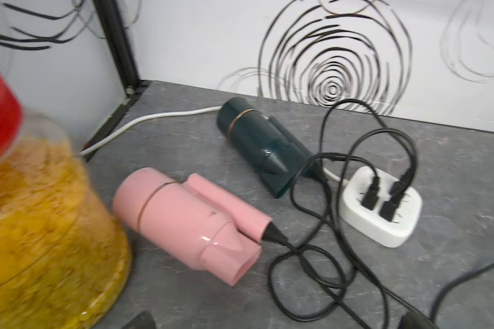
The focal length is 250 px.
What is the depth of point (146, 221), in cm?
25.9
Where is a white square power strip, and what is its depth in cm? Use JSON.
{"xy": [391, 233], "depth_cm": 31.4}
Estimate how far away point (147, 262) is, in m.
0.28
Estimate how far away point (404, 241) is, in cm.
32.2
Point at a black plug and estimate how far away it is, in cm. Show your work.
Pixel: (368, 202)
Endpoints: (366, 208), (379, 181)
Size in the image = sqrt((379 - 366)^2 + (208 - 181)^2) = 30 px
Physical size ≈ 3.8 cm
Depth = focal length * physical size / size in the image = 250 * 3.8 / 30 = 31.7 cm
